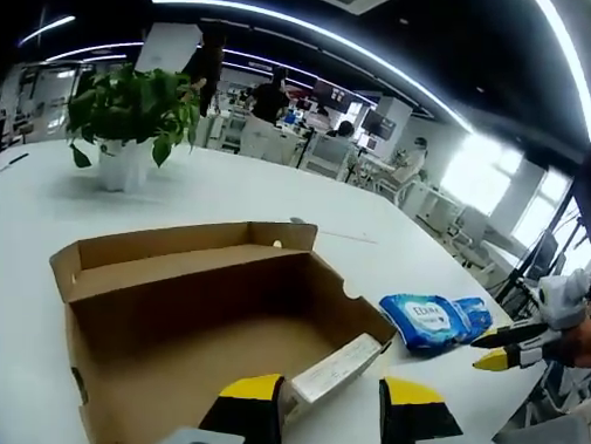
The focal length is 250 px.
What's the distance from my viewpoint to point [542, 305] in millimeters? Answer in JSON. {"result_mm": 191}
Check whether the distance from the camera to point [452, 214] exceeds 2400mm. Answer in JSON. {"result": true}
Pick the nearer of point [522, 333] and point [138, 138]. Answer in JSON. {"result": "point [522, 333]"}
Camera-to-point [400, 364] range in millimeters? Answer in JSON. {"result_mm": 289}
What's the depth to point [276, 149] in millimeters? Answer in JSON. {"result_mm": 2951}
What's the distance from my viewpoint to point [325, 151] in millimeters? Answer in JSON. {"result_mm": 2785}
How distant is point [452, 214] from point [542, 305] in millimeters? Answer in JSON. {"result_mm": 4146}
